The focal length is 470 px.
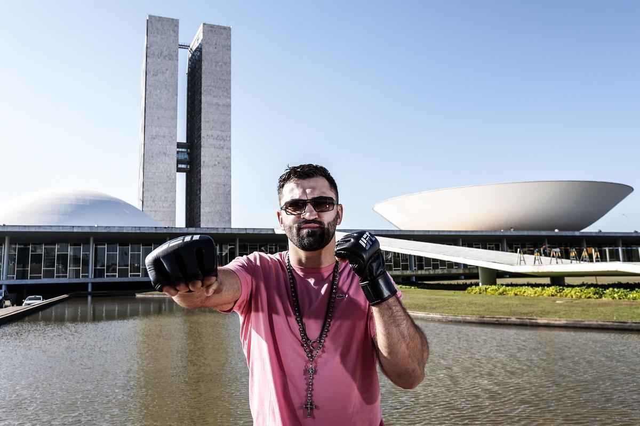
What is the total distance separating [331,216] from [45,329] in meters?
13.1

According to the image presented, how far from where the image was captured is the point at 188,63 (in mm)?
71125

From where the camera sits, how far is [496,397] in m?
5.38

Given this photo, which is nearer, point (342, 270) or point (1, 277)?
point (342, 270)

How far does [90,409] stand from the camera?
5.18 m

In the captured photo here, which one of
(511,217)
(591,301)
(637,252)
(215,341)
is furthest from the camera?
(511,217)

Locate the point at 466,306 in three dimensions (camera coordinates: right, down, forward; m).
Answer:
(4.53, 2.91, 14.70)

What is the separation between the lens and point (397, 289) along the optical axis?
190cm

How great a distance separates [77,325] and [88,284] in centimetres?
2488

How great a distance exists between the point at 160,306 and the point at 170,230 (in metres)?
17.0

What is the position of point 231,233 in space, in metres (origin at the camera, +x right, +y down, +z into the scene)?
(-6.89, 1.60, 37.09)

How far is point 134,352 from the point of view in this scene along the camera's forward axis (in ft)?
28.3

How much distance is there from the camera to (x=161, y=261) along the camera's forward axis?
5.01ft

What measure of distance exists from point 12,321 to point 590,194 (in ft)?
144

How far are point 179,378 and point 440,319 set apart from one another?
7936 mm

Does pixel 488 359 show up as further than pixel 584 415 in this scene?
Yes

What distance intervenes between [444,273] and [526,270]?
2239 centimetres

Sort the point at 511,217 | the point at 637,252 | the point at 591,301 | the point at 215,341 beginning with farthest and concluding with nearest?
the point at 511,217 → the point at 637,252 → the point at 591,301 → the point at 215,341

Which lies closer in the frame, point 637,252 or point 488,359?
point 488,359

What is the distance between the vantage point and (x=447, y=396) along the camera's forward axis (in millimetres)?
5461

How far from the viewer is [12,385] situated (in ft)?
20.7

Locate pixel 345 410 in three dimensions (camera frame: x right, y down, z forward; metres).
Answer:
(0.09, 0.74, 1.78)

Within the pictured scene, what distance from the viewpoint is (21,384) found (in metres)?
6.39
